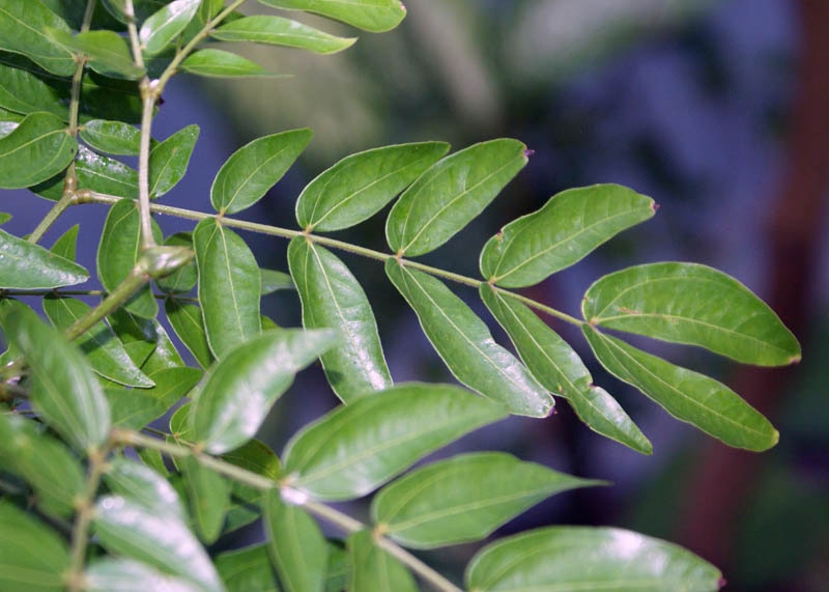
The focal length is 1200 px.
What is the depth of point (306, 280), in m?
0.328
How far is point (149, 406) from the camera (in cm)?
27.2
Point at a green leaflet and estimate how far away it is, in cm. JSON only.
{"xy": [464, 498], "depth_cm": 25.2}
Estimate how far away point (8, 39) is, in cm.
32.3
